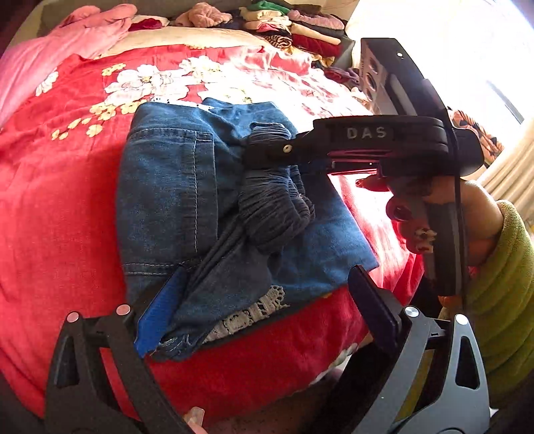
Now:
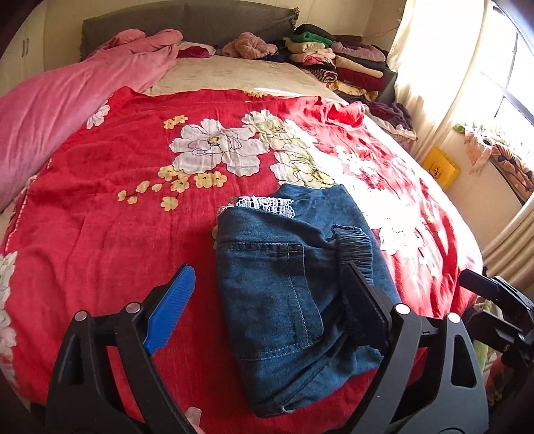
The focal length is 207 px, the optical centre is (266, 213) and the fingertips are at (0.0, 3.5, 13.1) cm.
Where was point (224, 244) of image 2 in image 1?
[129, 138]
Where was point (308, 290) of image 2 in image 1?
[212, 180]
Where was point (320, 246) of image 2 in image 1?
[233, 143]
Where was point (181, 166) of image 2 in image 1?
[112, 101]
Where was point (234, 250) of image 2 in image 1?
[136, 138]
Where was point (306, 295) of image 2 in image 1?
[207, 184]
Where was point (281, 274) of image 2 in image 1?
[184, 160]
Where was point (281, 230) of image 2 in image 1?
[192, 119]
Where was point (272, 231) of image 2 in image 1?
[181, 119]
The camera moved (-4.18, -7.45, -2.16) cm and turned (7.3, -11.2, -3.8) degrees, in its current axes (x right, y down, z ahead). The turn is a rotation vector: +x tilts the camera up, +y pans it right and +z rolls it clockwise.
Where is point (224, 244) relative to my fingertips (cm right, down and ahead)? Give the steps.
In image 1: (129, 138)
Lens distortion: too large to triangulate
Estimated depth ≈ 17.9 cm
Right of the camera = (x − centre x) × depth ÷ focal length = (224 − 266) × 17.9 ÷ 207 = -3.6 cm
Down from the camera = (y − centre y) × depth ÷ focal length = (244 − 213) × 17.9 ÷ 207 = 2.7 cm
From the fingertips = (right, down, depth) − fingertips = (-3.6, 2.7, 17.9) − (0.0, 3.5, 13.1) = (-3.6, -0.8, 4.8) cm
Between the fingers? no
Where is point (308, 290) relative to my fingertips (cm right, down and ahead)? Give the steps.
In image 1: (212, 180)
Lens distortion: too large to triangulate
Estimated depth ≈ 15.3 cm
Right of the camera ≈ 3.4 cm
Down from the camera ≈ 6.1 cm
From the fingertips = (right, down, depth) − fingertips = (3.4, 6.1, 15.3) − (0.0, 3.5, 13.1) = (3.4, 2.6, 2.2) cm
Between the fingers? no
